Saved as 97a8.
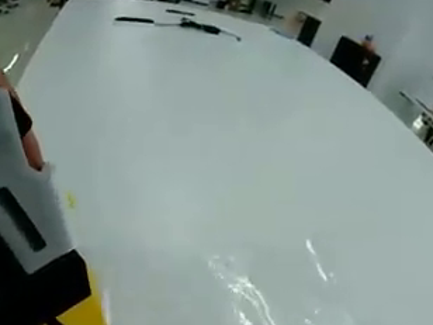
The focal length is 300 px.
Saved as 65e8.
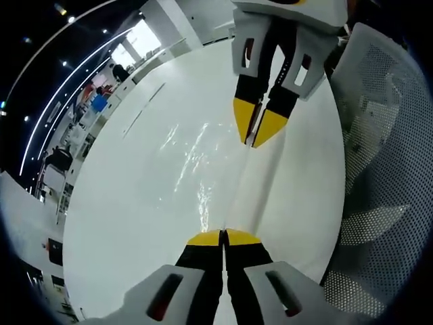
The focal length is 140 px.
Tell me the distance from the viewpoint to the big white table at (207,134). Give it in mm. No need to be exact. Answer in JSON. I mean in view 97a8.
{"estimate_mm": 395}
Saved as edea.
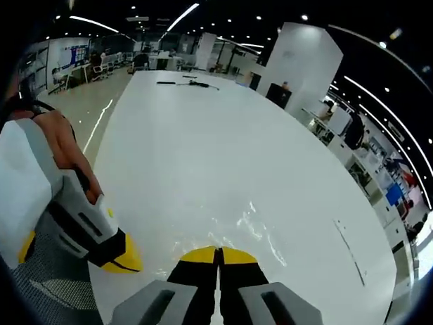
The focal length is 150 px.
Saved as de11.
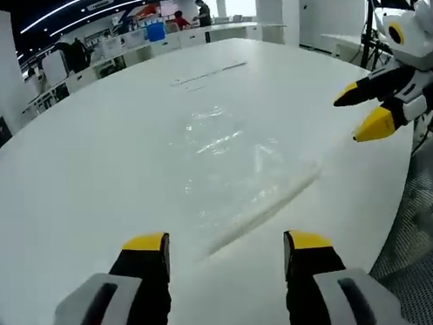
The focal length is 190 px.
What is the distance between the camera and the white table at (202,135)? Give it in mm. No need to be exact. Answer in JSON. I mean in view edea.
{"estimate_mm": 424}
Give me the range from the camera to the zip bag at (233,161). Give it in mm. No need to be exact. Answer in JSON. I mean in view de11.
{"estimate_mm": 261}
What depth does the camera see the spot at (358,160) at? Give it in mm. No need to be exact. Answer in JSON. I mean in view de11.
{"estimate_mm": 227}
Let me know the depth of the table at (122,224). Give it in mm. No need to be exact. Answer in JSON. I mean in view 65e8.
{"estimate_mm": 231}
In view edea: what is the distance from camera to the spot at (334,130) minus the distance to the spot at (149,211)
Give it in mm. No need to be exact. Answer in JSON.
{"estimate_mm": 1348}
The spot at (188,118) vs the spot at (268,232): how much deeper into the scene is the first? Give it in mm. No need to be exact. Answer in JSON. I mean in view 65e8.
{"estimate_mm": 162}
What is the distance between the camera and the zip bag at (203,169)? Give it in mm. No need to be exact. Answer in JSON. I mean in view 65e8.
{"estimate_mm": 217}
